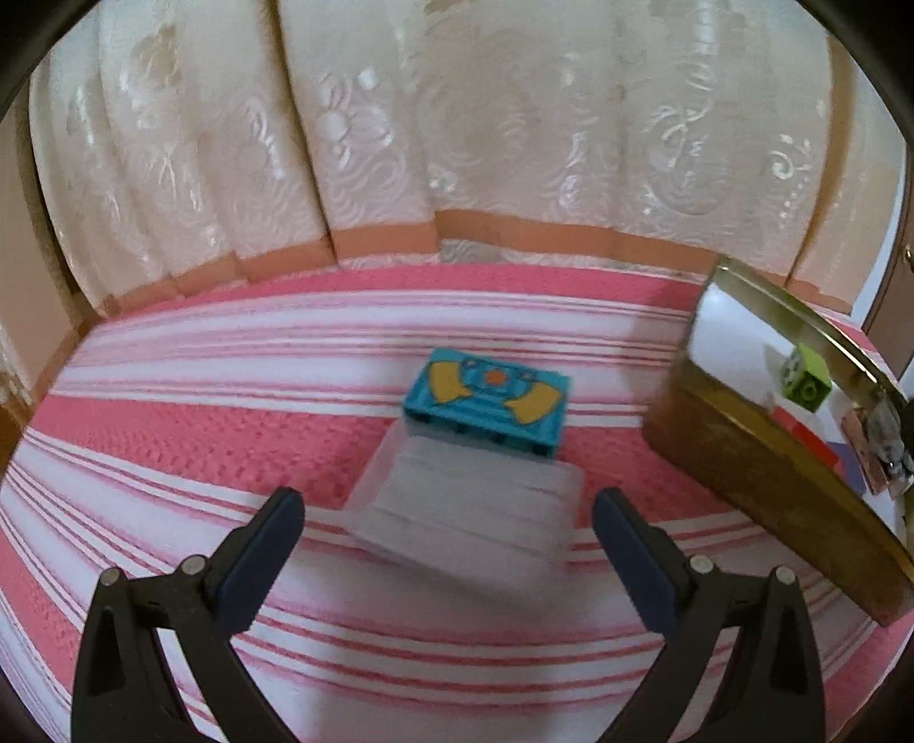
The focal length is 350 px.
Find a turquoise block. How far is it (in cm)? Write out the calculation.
Location: (489, 398)
Edges: (414, 382), (564, 417)
Apparent size = √((564 - 414)² + (417 - 382)²) = 154 px
Real size ≈ 6.3 cm
Distance = focal length · real size / apparent size = 350 · 6.3 / 154 = 14.3 cm
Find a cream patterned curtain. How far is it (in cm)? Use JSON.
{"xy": [400, 115], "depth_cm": 18.8}
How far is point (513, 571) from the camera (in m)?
0.101
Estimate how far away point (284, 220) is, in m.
0.244
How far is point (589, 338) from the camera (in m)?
0.213
